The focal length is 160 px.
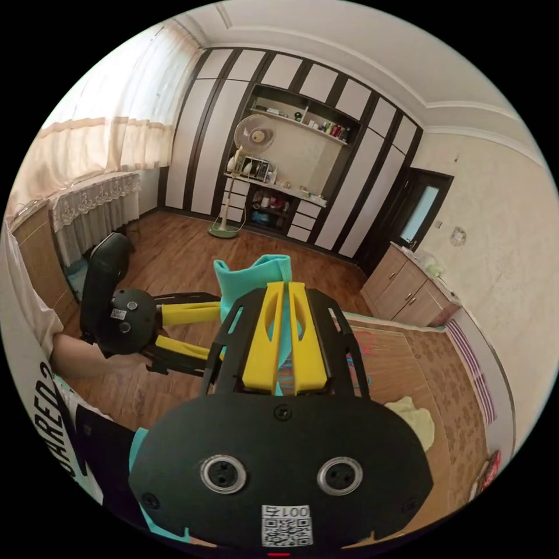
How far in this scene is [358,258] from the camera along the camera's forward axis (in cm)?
298.2

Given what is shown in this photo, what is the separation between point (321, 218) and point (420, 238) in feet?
5.172

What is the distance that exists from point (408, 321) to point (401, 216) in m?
1.773

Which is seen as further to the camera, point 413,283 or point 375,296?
point 375,296

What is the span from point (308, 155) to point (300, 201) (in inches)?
33.71

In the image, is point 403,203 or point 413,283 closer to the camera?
point 413,283

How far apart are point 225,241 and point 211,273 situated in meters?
0.760

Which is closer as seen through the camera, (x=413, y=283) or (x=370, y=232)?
(x=413, y=283)

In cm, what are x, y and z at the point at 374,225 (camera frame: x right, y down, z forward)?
(168.6, -107.4, 256.2)

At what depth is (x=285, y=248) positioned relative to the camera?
2.573 meters

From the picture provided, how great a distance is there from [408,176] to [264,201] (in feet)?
8.449

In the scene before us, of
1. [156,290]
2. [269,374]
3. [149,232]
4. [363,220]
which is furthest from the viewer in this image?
[363,220]

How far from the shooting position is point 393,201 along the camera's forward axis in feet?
7.210

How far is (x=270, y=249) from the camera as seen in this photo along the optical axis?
2.380m

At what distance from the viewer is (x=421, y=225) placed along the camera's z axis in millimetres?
1736

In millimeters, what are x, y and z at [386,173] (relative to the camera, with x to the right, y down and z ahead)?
(1766, -1858, 2012)

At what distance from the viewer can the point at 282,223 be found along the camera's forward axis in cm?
268.2

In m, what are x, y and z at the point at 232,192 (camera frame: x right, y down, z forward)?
(-0.726, -1.388, 2.183)

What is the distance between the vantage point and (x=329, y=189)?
235.0 centimetres

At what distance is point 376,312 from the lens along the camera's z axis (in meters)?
1.895

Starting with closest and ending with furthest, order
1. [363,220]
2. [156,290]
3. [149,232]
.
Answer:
[156,290] → [149,232] → [363,220]

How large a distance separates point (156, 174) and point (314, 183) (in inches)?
104.35

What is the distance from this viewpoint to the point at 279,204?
8.454ft
